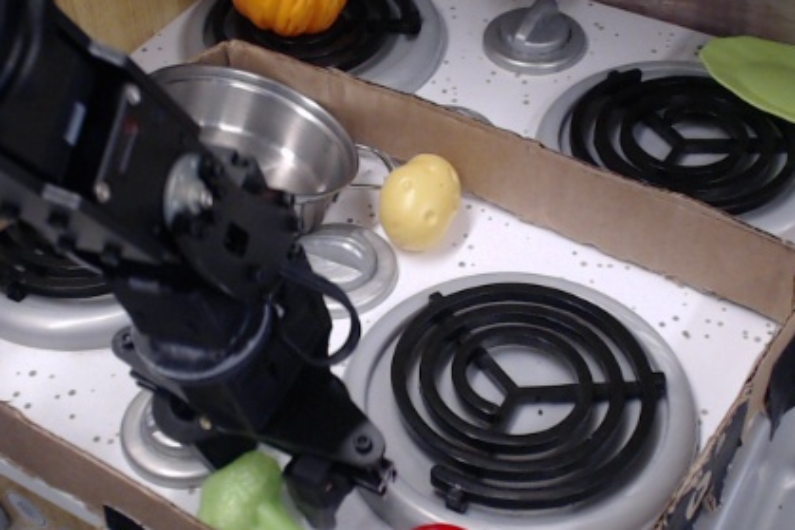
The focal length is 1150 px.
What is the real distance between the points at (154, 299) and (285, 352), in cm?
6.3
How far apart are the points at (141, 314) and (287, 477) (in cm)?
8.5
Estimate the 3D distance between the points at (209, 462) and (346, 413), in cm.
7.6
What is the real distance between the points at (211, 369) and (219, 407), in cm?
3.5
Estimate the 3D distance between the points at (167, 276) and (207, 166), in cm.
3.8
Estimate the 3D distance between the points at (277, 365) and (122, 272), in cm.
6.8
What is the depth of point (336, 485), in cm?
37.3
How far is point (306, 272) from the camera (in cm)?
34.6
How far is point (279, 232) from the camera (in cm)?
31.4
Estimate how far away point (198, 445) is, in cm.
39.5
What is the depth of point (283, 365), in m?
0.35
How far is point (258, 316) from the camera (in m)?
0.33
